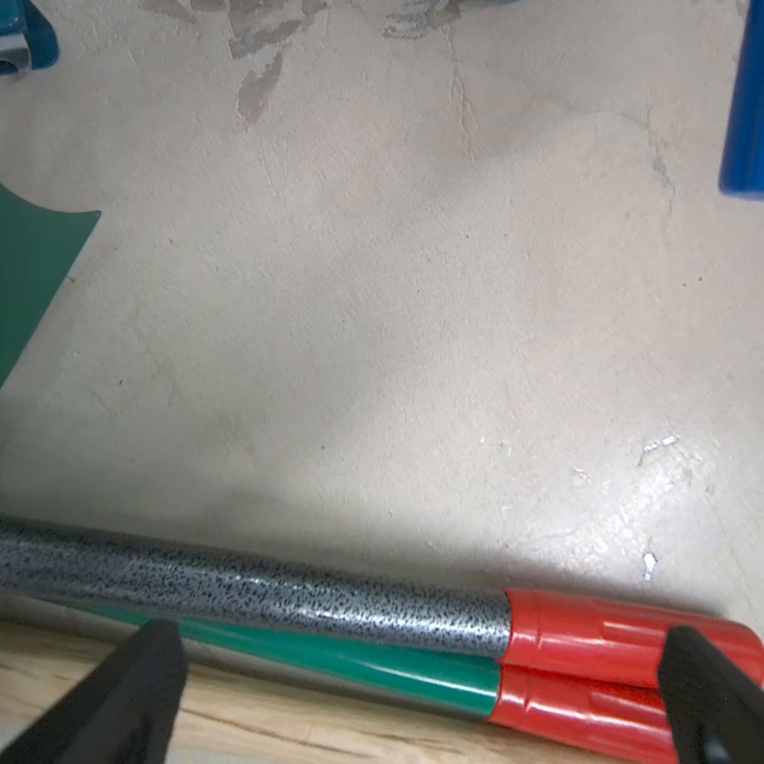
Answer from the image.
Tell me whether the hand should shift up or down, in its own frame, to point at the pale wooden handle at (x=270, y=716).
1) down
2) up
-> 1) down
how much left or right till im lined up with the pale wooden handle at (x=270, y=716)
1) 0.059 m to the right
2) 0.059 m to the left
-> 2) 0.059 m to the left
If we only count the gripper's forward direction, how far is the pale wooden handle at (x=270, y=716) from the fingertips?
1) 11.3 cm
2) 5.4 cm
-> 2) 5.4 cm
